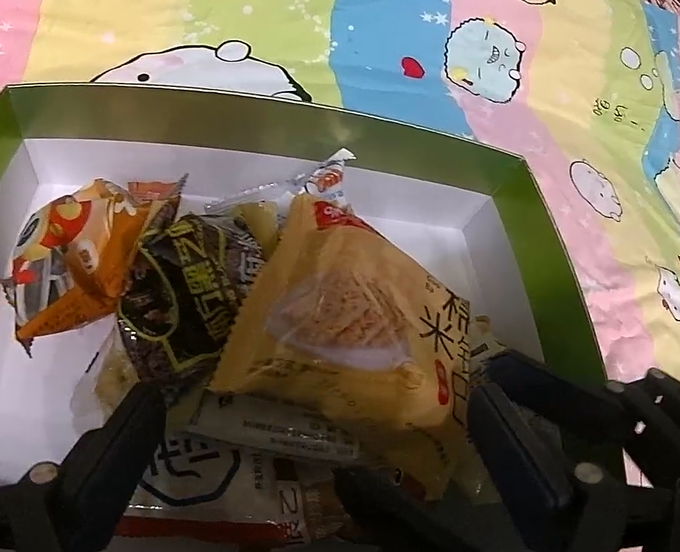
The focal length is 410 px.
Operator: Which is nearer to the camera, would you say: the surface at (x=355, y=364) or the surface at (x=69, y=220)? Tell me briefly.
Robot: Looks like the surface at (x=355, y=364).
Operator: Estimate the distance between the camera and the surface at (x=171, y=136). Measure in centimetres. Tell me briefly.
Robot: Depth: 17.0 cm.
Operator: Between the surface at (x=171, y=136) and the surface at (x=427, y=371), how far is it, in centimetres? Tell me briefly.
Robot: Close to 14.8 cm.
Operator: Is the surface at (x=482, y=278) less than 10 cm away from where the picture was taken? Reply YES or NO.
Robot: NO
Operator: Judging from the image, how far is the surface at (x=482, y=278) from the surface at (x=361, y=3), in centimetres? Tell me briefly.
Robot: Somewhere around 25.9 cm.
